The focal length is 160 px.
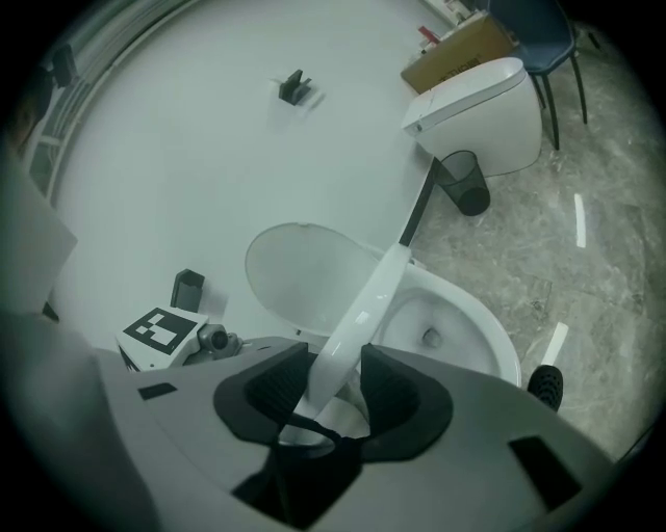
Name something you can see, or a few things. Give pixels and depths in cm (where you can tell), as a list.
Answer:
- white toilet seat (443,291)
- bowl (450,324)
- black bin (465,183): 52.0 cm

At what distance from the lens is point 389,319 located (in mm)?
463

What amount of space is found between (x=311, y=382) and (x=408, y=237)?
3.444 feet

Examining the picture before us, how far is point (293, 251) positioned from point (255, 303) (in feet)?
1.464

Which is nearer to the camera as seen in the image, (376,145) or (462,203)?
(462,203)

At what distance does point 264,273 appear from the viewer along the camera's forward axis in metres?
0.477

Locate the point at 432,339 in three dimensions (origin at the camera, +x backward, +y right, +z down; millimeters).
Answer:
(-520, 379, 281)

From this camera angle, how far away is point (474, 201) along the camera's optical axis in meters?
0.608

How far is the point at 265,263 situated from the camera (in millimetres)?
473

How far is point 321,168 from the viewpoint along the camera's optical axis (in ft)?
2.311

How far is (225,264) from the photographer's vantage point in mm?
655

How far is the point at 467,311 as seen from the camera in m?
0.246

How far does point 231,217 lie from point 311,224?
1.410 ft

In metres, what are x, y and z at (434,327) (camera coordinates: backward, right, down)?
(-0.518, 0.381, 0.233)

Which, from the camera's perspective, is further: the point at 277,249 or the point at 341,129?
the point at 341,129

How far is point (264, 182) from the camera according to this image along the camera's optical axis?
25.03 inches

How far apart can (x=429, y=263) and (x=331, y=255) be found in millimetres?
628

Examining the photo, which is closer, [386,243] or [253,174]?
[253,174]
